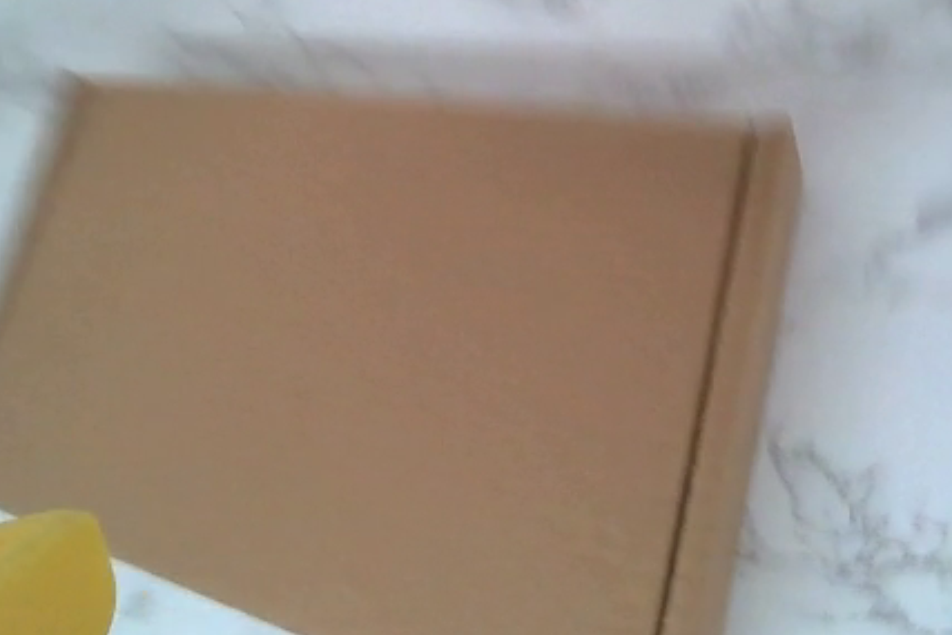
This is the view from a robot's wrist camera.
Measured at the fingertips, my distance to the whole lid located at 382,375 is 6.6 inches.
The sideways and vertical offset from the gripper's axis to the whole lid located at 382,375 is 1.8 inches left and 3.0 inches down.
